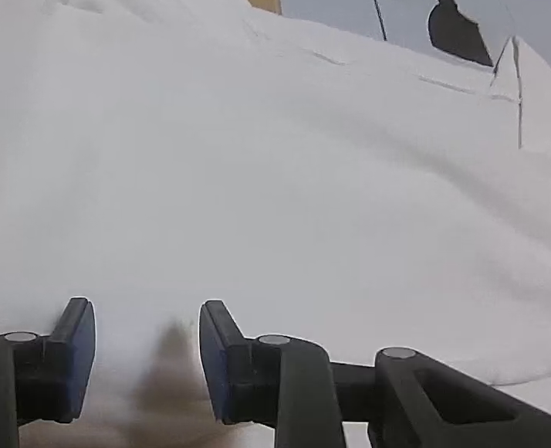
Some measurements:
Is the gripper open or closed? The gripper is open, with a gap between its fingers.
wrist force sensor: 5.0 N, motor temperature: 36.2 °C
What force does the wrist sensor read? 5.0 N
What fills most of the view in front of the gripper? A large white cloth
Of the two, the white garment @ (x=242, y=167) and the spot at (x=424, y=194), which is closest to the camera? white garment @ (x=242, y=167)
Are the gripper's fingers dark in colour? Yes, the gripper's fingers are dark.
